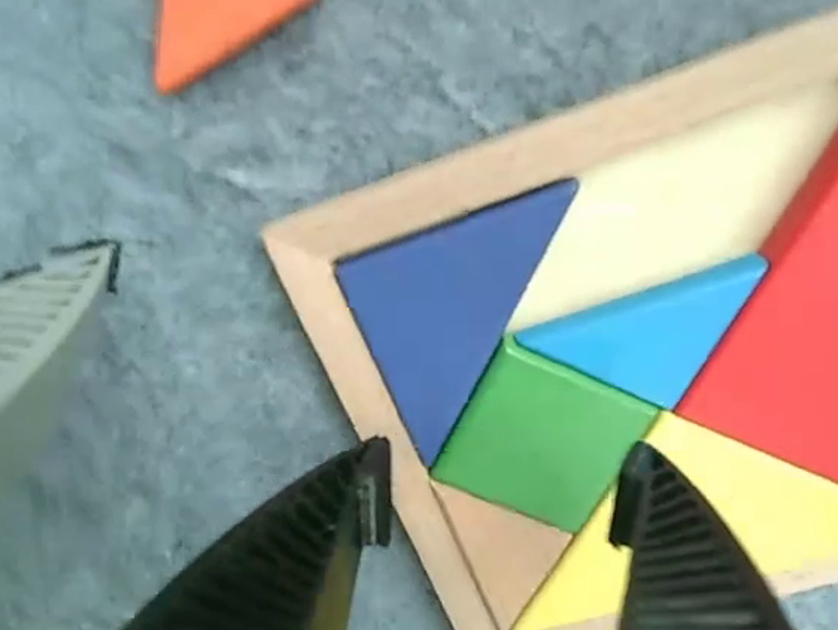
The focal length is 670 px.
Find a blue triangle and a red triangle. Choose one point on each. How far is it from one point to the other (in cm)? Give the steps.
Blue triangle: at (644, 342), depth ≈ 12.9 cm
Red triangle: at (216, 14), depth ≈ 10.9 cm
Gap across the image ≈ 9.3 cm
Depth gap = 12.9 - 10.9 = 2.0 cm
Distance = sqrt(gap across the image^2 + depth gap^2) = sqrt(9.3^2 + 2.0^2) = 9.5 cm
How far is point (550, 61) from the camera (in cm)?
12.0
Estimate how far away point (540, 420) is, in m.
0.14
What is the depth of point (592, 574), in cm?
15.1
